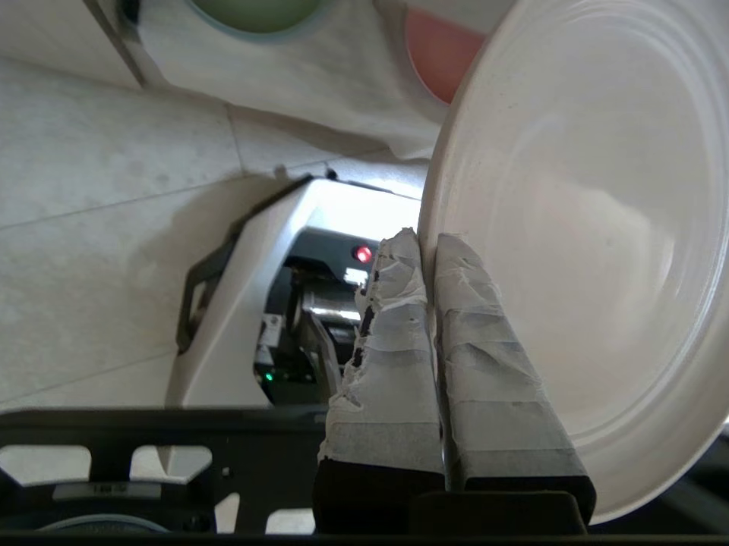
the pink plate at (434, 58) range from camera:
62 centimetres
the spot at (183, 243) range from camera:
104 centimetres
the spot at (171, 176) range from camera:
100 centimetres
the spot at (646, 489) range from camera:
19 centimetres
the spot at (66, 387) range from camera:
104 centimetres
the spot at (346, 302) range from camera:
94 centimetres
